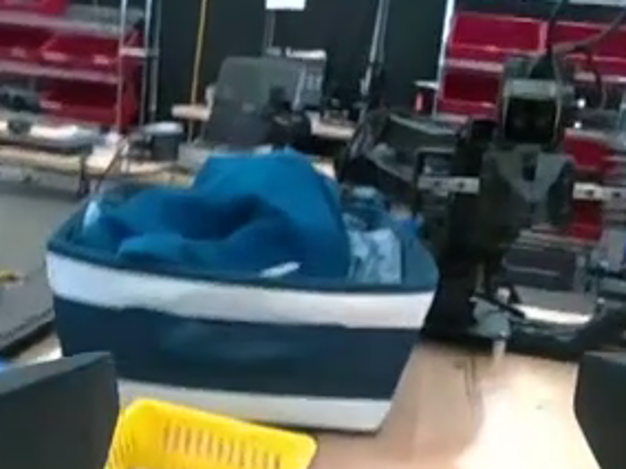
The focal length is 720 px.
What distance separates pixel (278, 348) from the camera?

about 48.8 centimetres

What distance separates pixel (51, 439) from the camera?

about 8.9 centimetres

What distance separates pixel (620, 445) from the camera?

about 10.0 centimetres

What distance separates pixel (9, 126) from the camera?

about 250.7 centimetres

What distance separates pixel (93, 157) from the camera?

about 214.1 centimetres

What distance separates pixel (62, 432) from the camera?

about 9.2 centimetres

